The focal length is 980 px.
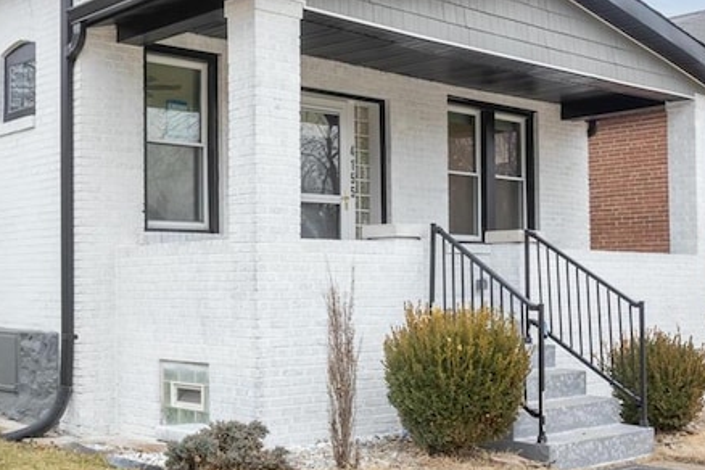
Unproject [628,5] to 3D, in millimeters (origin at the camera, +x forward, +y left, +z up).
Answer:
(9538, -2495, 2105)

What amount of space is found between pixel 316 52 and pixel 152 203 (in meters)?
2.14

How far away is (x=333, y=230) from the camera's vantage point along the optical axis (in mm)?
10018

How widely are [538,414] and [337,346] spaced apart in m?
1.53

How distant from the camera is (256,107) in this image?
689 centimetres

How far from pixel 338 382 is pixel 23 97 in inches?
169

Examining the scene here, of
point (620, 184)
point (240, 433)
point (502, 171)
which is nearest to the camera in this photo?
point (240, 433)

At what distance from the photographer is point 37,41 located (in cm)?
854

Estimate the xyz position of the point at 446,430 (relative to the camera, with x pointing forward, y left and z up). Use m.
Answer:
(6.92, -0.63, -1.36)

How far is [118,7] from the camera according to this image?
7456 mm

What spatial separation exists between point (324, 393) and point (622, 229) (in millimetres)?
10340

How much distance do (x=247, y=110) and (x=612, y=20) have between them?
4.47m

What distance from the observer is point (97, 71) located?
8.07m

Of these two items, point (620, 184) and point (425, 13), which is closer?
point (425, 13)

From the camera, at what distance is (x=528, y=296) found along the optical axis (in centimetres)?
887

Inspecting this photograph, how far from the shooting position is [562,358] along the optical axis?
30.1ft

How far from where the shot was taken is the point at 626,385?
854 centimetres

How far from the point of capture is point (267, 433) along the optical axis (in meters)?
6.72

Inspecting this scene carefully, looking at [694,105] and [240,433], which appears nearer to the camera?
[240,433]

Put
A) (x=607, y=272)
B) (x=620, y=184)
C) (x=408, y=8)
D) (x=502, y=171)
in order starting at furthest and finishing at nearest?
(x=620, y=184) → (x=502, y=171) → (x=607, y=272) → (x=408, y=8)

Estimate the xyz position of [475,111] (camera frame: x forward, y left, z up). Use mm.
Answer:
(11744, -1387, 1422)

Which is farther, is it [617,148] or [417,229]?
[617,148]

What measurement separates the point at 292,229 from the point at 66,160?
2244 mm
